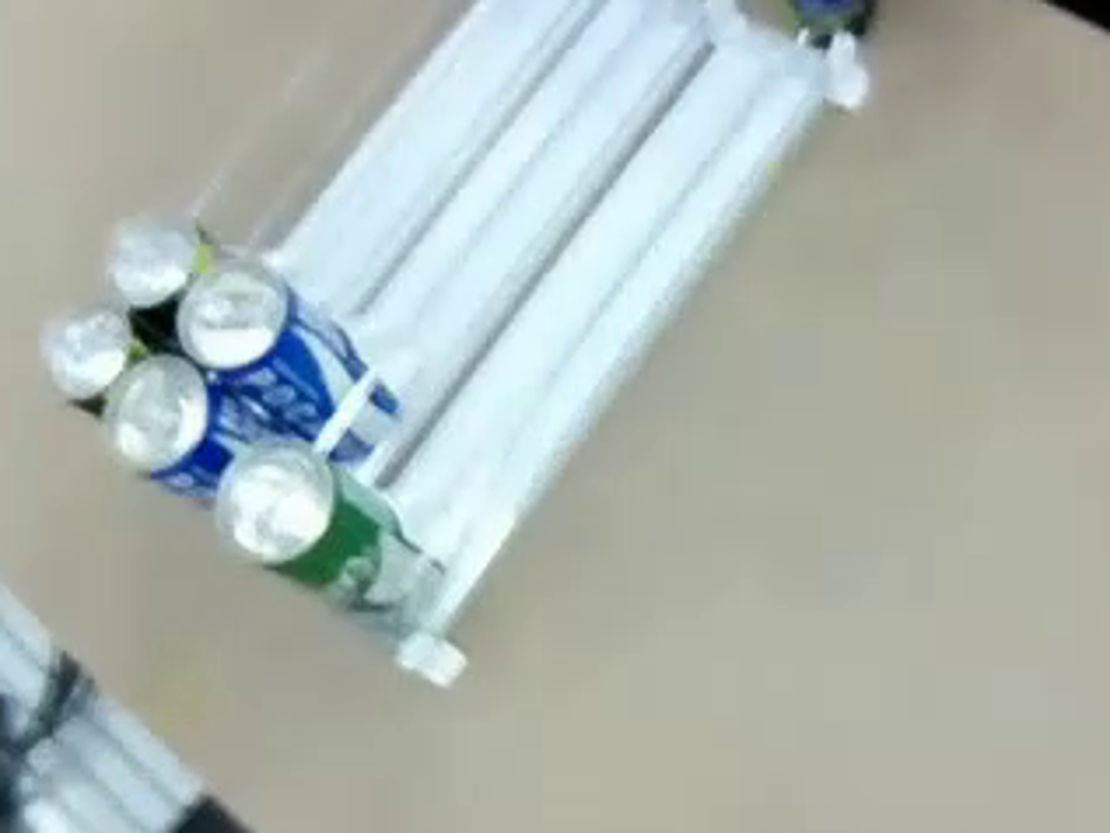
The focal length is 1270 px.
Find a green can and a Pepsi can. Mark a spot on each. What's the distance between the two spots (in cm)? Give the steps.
Green can: at (299, 512), depth ≈ 48.7 cm
Pepsi can: at (173, 425), depth ≈ 51.4 cm
Offset across the image ≈ 7.2 cm
Depth offset = 51.4 - 48.7 = 2.7 cm
Distance = sqrt(offset across the image^2 + depth offset^2) = sqrt(7.2^2 + 2.7^2) = 7.7 cm
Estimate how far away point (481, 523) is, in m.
0.614
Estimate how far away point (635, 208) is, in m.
0.647
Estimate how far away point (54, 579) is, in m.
0.678
